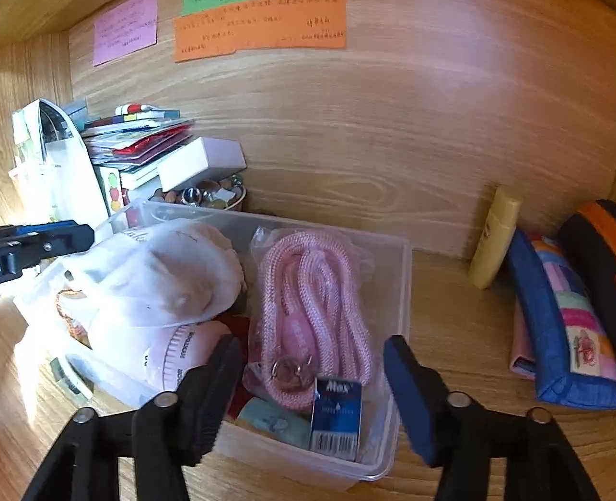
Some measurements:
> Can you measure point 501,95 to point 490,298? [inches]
Roughly 7.9 in.
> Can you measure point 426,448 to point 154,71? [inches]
Roughly 17.2 in.
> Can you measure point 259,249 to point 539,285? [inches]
Roughly 8.6 in.
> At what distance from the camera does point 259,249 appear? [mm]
Roughly 190 mm from the viewpoint.
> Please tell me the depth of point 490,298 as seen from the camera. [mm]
Maybe 255 mm.
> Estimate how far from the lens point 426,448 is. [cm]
Depth: 5.9 cm.
